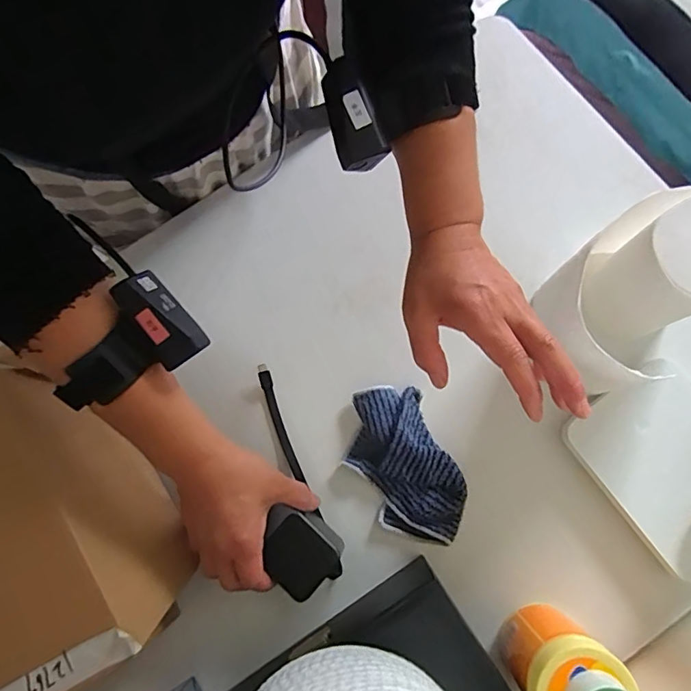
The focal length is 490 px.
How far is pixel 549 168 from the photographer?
1.745ft

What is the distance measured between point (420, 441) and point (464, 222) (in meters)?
0.209

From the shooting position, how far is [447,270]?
0.328m

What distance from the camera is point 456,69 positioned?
1.068 ft

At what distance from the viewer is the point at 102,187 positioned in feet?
1.565

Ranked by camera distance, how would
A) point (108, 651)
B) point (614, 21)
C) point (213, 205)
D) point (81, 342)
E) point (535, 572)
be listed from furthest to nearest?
point (614, 21)
point (213, 205)
point (535, 572)
point (108, 651)
point (81, 342)

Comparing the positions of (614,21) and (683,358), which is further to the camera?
(614,21)

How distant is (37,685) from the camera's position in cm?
36.8

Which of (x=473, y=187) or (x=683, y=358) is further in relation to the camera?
(x=683, y=358)

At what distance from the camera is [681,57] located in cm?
57.3

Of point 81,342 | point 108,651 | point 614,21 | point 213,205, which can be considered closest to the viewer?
point 81,342

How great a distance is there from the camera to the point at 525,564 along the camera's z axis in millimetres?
451

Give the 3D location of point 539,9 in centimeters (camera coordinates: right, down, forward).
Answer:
(26.5, -46.0, 67.6)

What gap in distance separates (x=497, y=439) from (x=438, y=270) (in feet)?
0.699

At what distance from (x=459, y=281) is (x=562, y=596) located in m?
0.313

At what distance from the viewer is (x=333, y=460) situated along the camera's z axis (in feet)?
1.547

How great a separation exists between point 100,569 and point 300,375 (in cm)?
23.1

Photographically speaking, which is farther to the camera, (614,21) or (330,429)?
(614,21)

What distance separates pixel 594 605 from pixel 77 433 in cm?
47.3

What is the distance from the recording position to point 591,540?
0.450 metres

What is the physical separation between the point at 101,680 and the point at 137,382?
33.5 cm

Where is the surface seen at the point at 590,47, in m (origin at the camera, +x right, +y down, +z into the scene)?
(0.315, -0.383, 0.636)

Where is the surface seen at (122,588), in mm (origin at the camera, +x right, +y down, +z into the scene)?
(-172, 187, 381)
